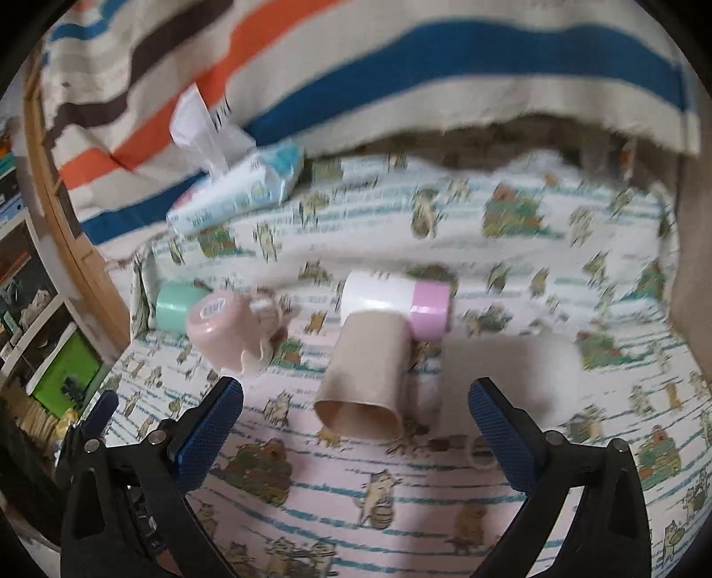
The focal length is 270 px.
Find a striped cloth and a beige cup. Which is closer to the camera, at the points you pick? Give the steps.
Striped cloth: at (337, 75), depth ≈ 23.9 cm
Beige cup: at (359, 394), depth ≈ 18.7 cm
Depths: 18.7 < 23.9
Answer: beige cup
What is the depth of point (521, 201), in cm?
24.7
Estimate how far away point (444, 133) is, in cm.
34.9
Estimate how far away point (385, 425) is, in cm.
22.9
